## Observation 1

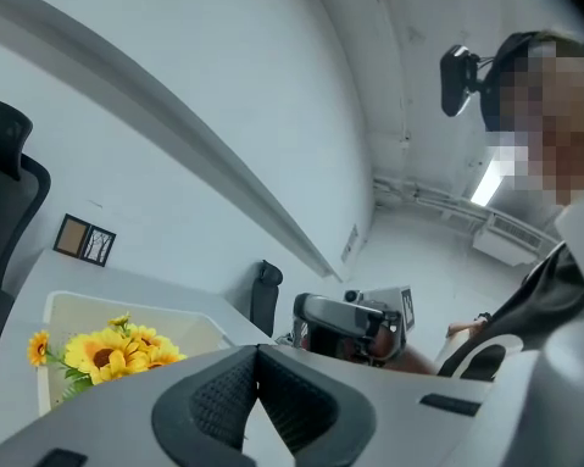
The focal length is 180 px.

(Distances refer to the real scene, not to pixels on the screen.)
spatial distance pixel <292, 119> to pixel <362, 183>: 1.70 meters
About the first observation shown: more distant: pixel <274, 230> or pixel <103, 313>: Pixel <274, 230>
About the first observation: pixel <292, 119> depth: 1.07 meters
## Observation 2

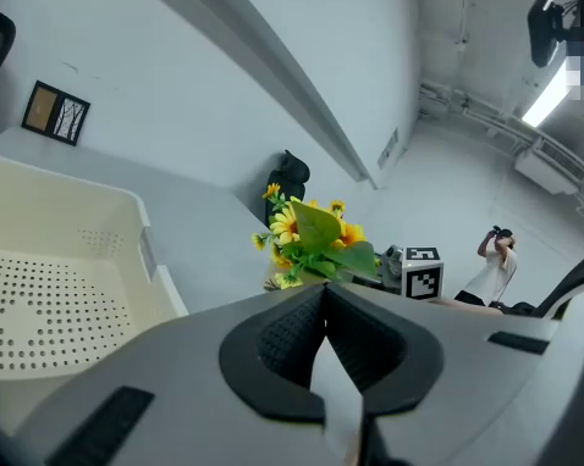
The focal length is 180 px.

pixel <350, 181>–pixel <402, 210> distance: 1.17 meters
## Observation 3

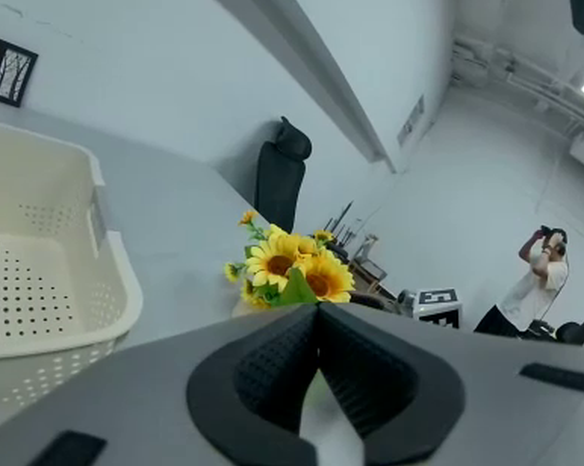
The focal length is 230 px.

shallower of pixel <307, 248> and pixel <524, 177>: Pixel <307, 248>
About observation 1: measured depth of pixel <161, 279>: 0.76 meters
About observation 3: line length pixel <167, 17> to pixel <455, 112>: 3.35 meters
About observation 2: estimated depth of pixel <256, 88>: 0.73 meters
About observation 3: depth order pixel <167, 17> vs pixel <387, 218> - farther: Pixel <387, 218>
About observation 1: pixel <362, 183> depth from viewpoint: 2.50 meters
